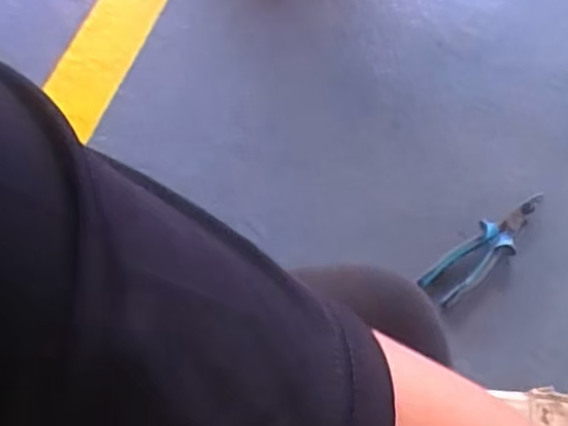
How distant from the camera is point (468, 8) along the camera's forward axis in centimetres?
99.2

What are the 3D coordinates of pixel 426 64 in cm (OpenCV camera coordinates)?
(21.1, -22.1, 96.2)

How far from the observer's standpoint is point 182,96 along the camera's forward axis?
94.8 cm

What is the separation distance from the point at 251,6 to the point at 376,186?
0.423 metres

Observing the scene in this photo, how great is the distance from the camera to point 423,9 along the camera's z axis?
1007 mm

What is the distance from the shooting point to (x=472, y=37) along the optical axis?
97.0 centimetres

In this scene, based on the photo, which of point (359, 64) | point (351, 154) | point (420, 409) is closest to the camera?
point (420, 409)

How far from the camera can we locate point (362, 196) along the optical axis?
2.849ft

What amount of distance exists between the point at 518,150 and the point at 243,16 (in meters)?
0.494

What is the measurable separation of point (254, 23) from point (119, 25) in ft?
0.694

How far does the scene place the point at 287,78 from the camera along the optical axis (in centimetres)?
96.6

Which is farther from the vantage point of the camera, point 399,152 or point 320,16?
point 320,16

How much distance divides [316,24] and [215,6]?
0.571 feet

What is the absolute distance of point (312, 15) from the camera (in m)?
1.064

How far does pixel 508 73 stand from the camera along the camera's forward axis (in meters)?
0.952

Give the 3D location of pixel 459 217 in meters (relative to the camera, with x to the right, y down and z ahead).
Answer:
(0.228, 0.006, 0.836)

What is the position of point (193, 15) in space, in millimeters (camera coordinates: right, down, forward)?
(-145, -317, 1065)

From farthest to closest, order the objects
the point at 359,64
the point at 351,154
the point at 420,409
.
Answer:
the point at 359,64
the point at 351,154
the point at 420,409

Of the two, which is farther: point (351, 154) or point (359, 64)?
point (359, 64)

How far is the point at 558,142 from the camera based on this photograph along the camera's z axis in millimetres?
895

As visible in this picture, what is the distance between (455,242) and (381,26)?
0.386m

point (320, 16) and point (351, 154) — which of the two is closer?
point (351, 154)

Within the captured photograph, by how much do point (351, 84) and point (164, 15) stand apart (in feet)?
1.057
